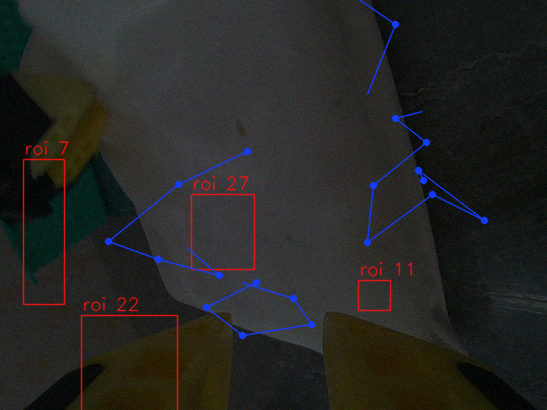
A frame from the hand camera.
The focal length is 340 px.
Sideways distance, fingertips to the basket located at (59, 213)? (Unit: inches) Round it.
10 left

